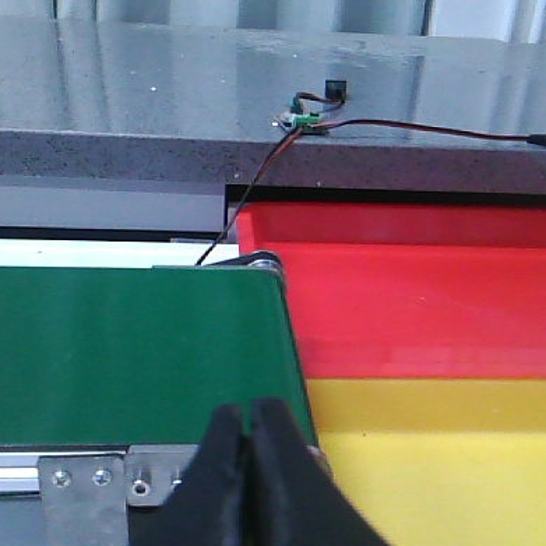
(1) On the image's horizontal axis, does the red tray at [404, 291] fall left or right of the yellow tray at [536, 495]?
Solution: left
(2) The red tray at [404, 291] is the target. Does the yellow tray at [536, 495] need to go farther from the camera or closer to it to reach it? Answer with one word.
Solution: farther
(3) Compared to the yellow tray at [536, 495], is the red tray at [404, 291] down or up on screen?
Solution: up
